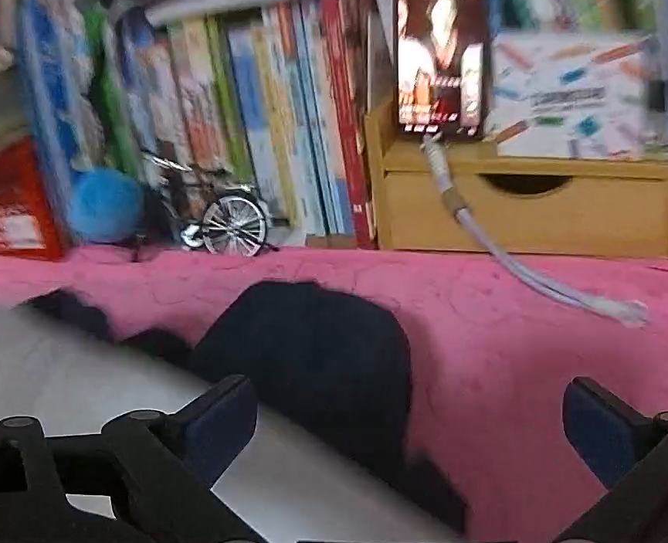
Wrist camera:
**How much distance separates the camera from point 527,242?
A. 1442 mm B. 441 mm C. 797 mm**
B.

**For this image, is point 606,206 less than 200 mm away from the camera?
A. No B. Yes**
A.

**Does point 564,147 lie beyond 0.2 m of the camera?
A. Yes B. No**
A.

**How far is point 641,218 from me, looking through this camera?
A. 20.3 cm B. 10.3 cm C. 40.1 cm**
C.

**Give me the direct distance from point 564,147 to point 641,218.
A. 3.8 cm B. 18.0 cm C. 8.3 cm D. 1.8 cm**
C.

